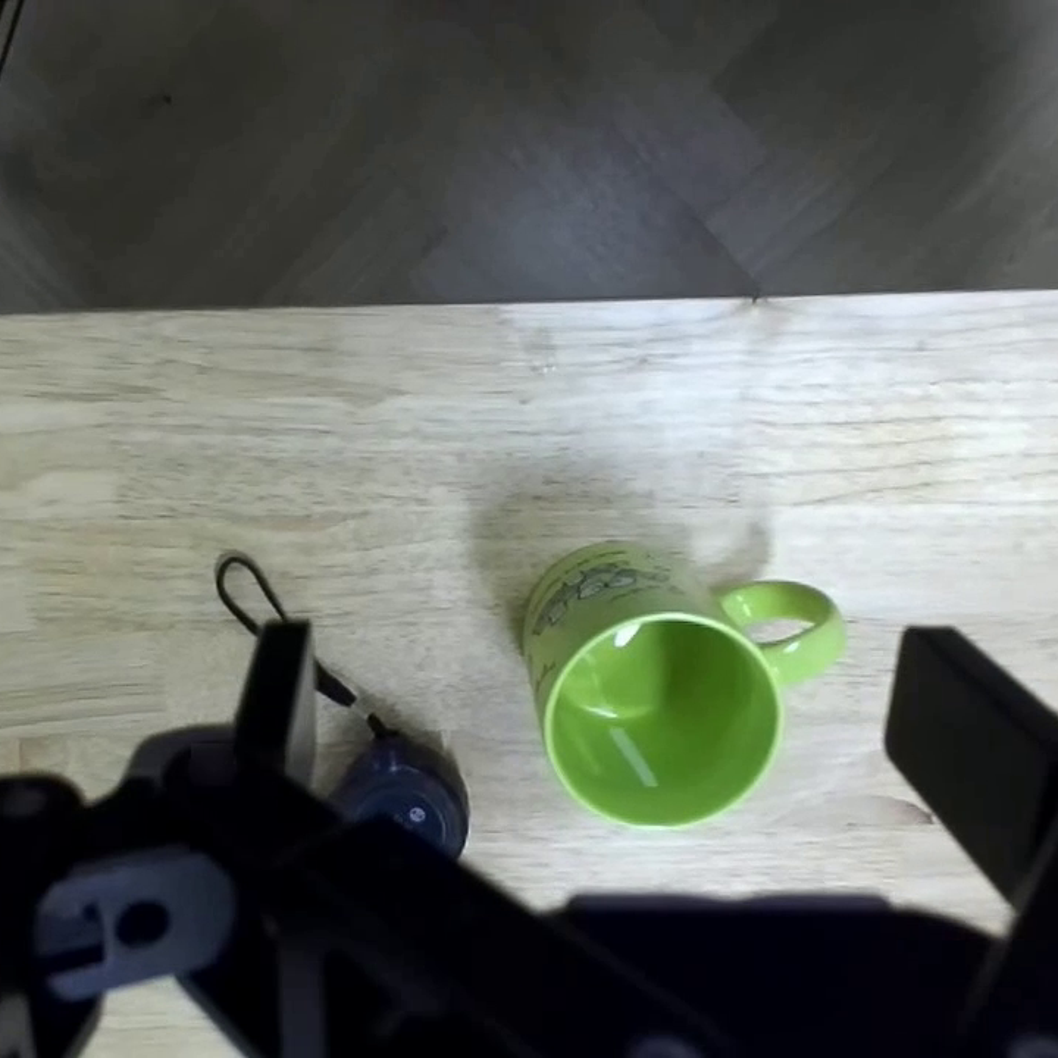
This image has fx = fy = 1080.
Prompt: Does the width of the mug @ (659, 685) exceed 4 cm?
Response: Yes

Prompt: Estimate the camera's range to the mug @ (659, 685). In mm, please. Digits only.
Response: 474

